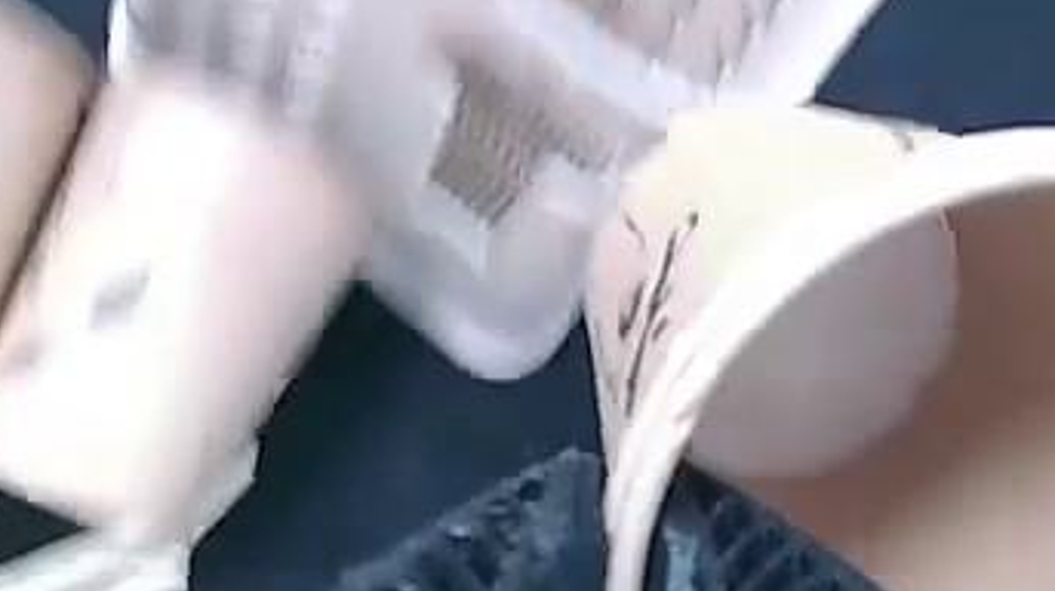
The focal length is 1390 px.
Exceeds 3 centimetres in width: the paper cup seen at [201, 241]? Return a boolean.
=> true
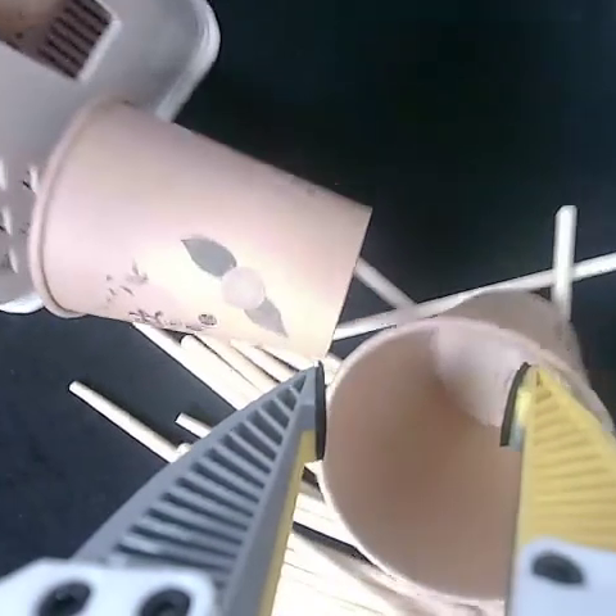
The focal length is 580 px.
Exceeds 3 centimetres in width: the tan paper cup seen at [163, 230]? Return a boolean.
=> true
